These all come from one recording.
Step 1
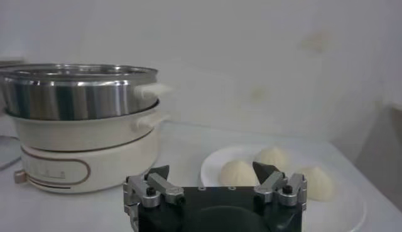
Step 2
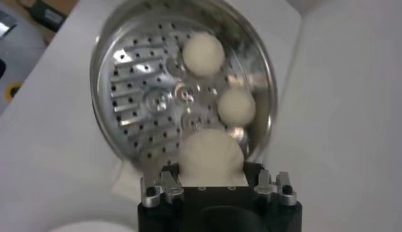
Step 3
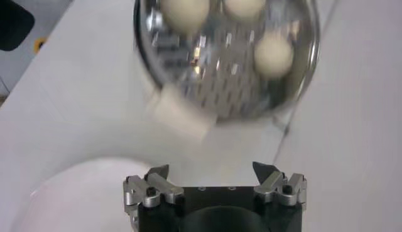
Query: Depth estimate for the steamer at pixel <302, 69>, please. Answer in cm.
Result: 36 centimetres
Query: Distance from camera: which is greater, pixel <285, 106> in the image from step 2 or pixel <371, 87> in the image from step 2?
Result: Pixel <285, 106> in the image from step 2
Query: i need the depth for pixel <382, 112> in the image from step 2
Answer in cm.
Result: 42 centimetres
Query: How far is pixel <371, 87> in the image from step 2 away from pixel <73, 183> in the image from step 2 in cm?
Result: 67 centimetres
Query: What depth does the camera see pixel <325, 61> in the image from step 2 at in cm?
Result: 60 centimetres
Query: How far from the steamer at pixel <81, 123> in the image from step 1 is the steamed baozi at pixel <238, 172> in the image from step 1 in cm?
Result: 29 centimetres
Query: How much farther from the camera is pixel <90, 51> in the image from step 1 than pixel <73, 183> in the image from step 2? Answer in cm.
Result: 41 centimetres
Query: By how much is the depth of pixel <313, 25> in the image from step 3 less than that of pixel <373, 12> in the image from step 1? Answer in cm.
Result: 22 centimetres
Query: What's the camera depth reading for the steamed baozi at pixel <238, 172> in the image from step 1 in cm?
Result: 41 centimetres
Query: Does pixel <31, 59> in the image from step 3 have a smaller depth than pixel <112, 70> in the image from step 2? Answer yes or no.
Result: No
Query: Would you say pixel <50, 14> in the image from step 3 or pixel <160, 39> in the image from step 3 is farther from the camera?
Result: Pixel <50, 14> in the image from step 3
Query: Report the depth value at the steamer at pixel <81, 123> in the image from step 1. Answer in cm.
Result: 34 centimetres
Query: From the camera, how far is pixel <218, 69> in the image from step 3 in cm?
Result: 36 centimetres
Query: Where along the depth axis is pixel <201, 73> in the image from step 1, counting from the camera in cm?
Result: 72 centimetres
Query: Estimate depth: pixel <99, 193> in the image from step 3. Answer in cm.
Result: 40 centimetres
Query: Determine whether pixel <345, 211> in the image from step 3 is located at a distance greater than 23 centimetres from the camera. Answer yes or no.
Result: Yes
